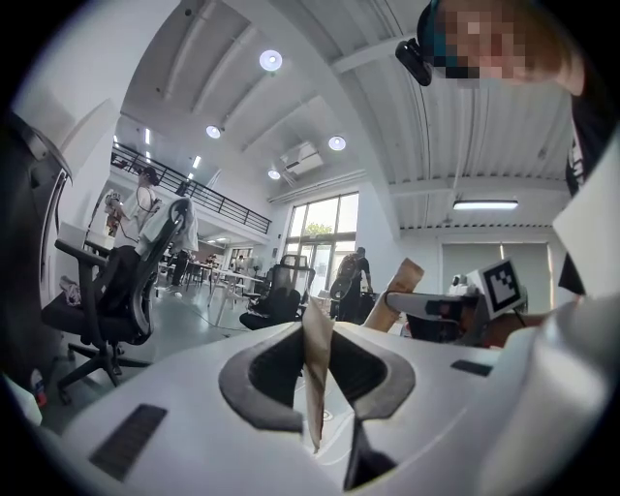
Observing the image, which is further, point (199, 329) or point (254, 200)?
point (254, 200)

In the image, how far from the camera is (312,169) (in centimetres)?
545.4

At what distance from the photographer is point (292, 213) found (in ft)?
20.423

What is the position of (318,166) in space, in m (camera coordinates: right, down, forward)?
(0.256, -3.182, 5.229)

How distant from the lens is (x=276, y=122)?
4.052 m

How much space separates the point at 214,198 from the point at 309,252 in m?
4.269

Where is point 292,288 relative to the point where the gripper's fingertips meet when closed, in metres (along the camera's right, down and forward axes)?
(-0.226, 0.399, 1.471)

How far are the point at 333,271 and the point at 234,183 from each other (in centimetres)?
543.0

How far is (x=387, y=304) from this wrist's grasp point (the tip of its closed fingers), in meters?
0.127

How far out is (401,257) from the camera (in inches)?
139.47

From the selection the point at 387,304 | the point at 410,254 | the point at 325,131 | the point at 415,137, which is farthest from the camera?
the point at 325,131

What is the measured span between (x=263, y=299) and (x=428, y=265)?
386.2 centimetres

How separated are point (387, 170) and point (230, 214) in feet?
18.621

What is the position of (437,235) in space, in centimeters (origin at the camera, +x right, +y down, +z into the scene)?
(327.3, -31.0, 309.9)

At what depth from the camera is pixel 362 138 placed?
1.273 m

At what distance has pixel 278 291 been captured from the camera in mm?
1571

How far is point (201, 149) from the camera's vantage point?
4278 millimetres

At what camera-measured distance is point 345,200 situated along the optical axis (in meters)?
5.211

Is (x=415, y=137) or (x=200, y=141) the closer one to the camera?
(x=415, y=137)

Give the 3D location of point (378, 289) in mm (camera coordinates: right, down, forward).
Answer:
(1795, 1120, 3650)

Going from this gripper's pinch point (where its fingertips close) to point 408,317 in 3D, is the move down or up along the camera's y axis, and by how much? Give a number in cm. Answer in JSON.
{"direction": "down", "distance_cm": 5.0}

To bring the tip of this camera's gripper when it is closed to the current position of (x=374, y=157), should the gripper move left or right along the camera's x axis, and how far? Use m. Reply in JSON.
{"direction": "right", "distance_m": 0.735}

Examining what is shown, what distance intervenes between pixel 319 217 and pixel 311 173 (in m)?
1.898

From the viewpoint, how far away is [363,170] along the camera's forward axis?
4.328 m

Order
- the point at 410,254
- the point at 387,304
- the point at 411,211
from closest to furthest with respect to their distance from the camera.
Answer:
the point at 387,304 < the point at 411,211 < the point at 410,254

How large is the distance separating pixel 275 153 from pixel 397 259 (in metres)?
5.894

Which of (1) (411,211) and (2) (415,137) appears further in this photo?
(1) (411,211)
